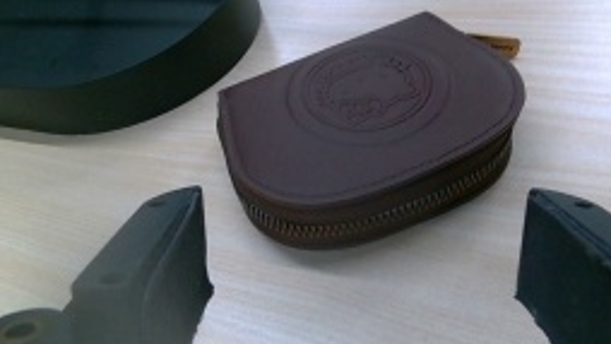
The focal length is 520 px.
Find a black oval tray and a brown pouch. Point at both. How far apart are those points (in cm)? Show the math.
Black oval tray: pixel (56, 32), depth: about 32.2 cm
Brown pouch: pixel (364, 133), depth: about 18.0 cm
Offset across the image: about 19.4 cm
Depth offset = 32.2 - 18.0 = 14.2 cm
Distance = sqrt(offset across the image^2 + depth offset^2) = sqrt(19.4^2 + 14.2^2) = 24.0 cm
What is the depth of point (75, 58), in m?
0.298
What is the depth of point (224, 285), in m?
0.183
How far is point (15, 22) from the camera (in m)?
0.343
